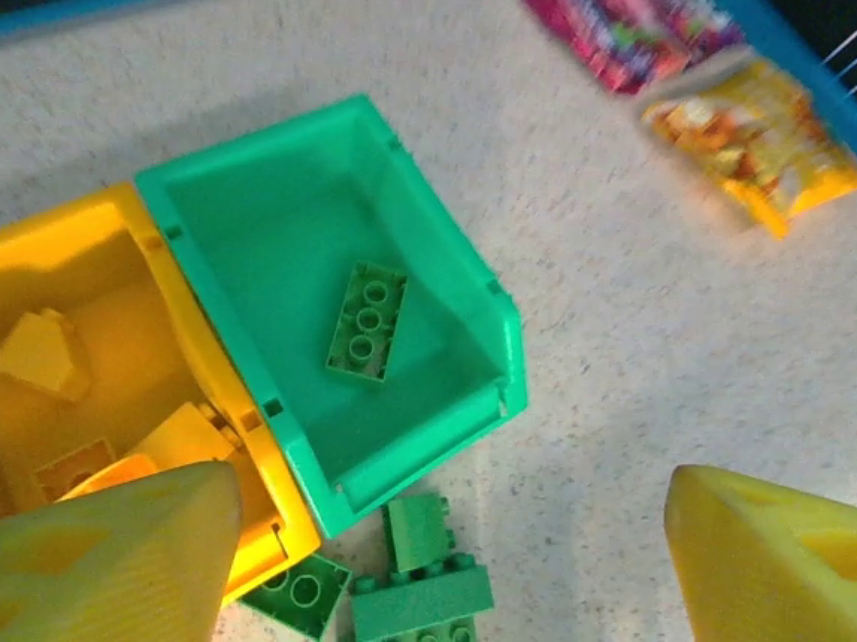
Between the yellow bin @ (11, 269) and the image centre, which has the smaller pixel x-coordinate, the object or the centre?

The object.

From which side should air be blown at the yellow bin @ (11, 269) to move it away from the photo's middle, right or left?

Right.

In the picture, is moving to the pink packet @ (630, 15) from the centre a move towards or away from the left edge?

Away from.

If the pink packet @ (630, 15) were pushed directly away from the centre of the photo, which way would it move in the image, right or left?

Right.

